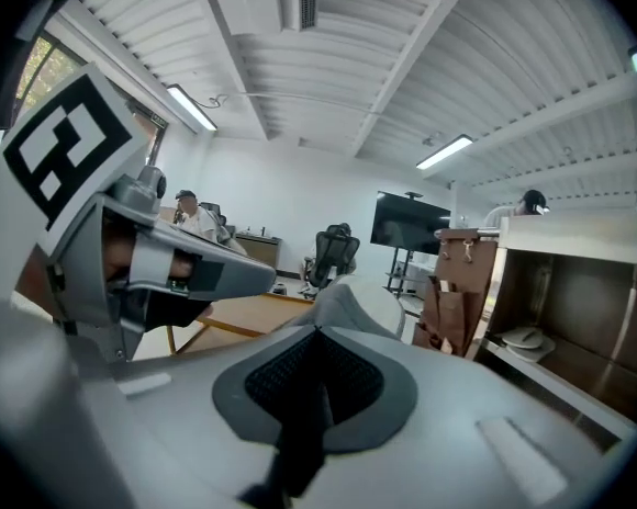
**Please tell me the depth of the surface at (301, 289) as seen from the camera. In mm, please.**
2639 millimeters

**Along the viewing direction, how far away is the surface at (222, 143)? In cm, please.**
282 centimeters

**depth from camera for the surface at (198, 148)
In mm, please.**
2685 millimeters

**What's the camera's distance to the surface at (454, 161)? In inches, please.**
94 inches

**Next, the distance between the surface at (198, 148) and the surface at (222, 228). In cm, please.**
255 centimeters

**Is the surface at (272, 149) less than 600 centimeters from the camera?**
Yep

